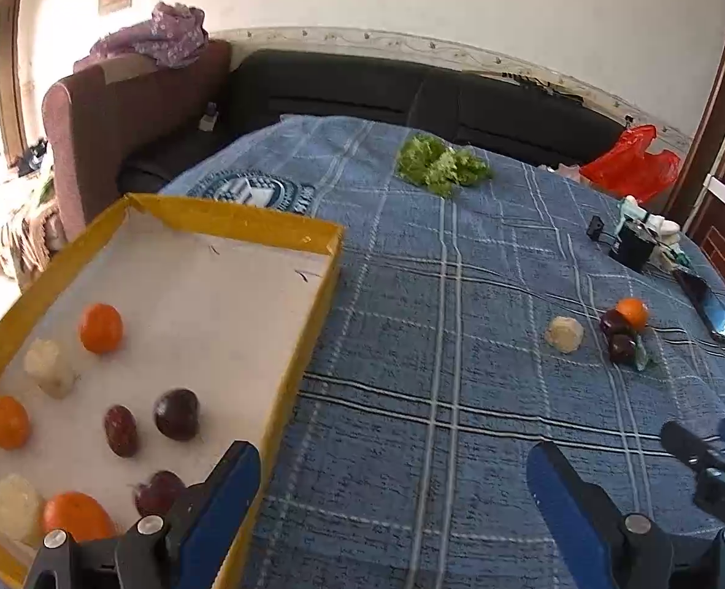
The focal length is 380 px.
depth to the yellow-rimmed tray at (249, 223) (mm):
324
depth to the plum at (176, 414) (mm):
181
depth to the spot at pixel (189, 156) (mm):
1222
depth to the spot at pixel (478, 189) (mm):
521
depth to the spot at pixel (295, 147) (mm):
553
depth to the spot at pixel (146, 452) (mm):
176
